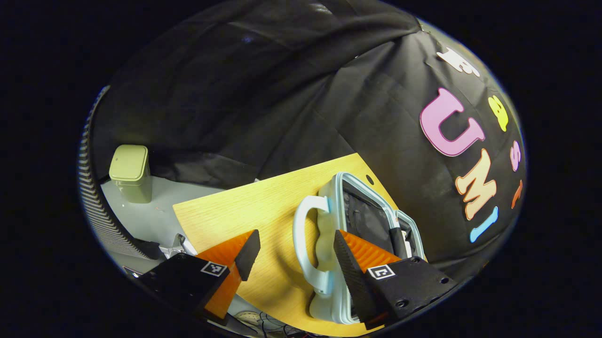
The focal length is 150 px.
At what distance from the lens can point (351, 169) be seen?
55.7cm

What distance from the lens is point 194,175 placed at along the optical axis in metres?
0.676

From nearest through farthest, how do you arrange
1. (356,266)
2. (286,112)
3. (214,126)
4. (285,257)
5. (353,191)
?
(356,266), (285,257), (353,191), (214,126), (286,112)

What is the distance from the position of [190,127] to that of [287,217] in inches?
21.46

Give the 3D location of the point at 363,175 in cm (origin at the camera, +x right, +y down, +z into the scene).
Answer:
(26.6, 1.2, 60.5)

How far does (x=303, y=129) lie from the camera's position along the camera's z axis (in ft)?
2.619

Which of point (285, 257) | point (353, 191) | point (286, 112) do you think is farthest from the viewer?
point (286, 112)

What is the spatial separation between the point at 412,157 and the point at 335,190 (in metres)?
0.585

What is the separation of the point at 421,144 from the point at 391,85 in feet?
1.156

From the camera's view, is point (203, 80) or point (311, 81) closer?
point (203, 80)

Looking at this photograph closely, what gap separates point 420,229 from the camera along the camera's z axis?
1.919 feet

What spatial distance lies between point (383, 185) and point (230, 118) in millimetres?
813

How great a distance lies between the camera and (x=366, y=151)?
27.91 inches

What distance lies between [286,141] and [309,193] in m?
0.615

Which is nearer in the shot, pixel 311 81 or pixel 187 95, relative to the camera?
pixel 187 95

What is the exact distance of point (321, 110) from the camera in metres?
0.716

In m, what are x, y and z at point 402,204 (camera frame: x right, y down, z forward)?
(0.532, 0.189, 0.646)

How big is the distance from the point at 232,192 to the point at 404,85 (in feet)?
2.713

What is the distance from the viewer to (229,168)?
792 mm

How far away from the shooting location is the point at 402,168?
2.005 ft

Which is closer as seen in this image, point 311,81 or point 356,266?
point 356,266

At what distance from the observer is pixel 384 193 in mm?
660

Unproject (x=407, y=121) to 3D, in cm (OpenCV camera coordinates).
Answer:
(49.3, -27.1, 53.1)
